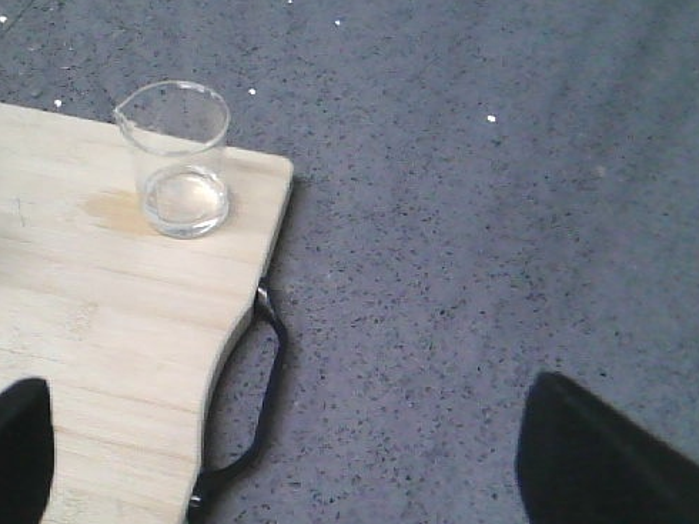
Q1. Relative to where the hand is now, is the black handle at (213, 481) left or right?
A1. Pretty sure it's left.

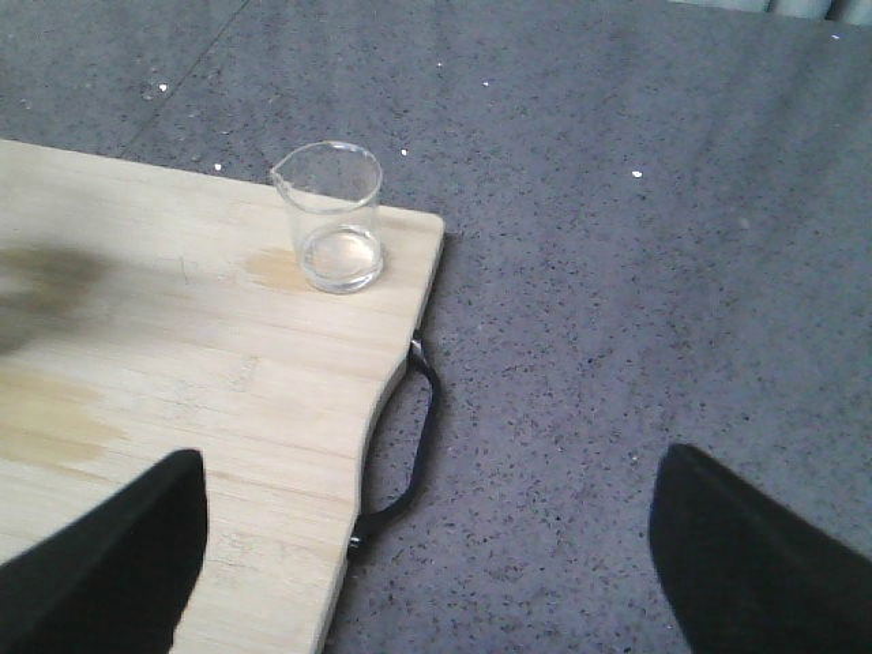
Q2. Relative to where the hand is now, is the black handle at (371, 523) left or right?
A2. Pretty sure it's left.

